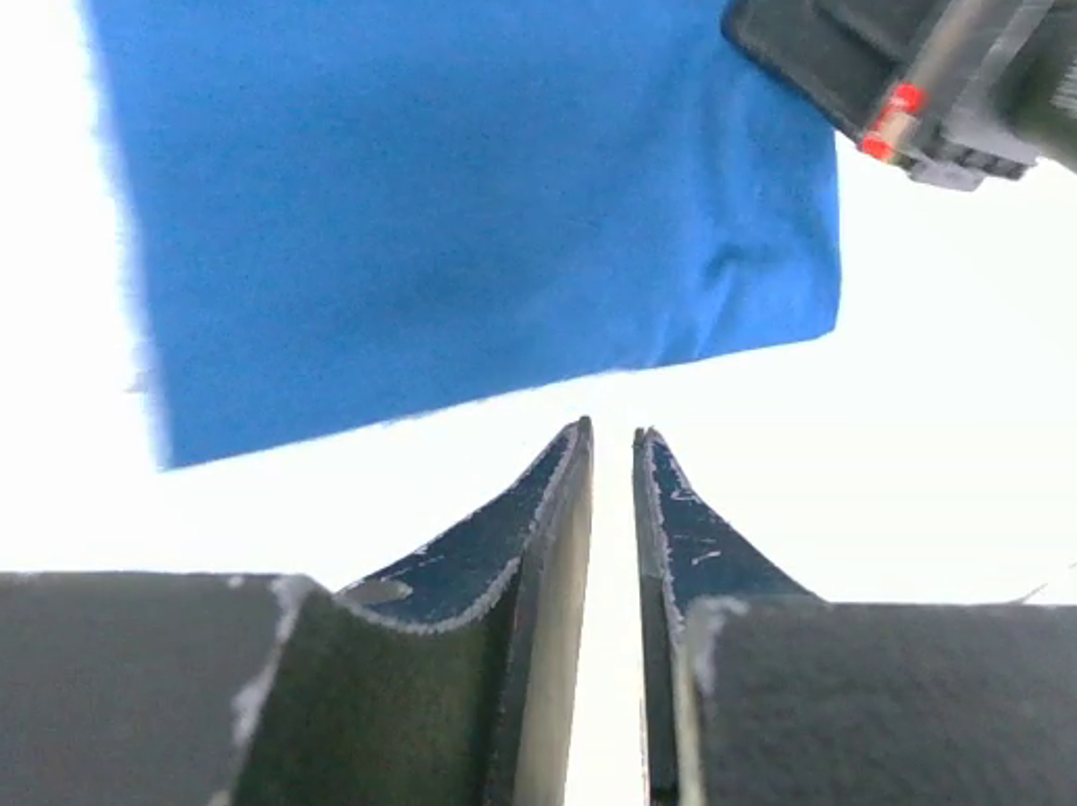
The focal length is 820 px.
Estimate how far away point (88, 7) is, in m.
0.196
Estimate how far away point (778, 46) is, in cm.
25.7
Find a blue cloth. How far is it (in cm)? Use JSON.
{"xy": [455, 153], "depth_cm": 24.7}
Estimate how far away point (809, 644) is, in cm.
3.2
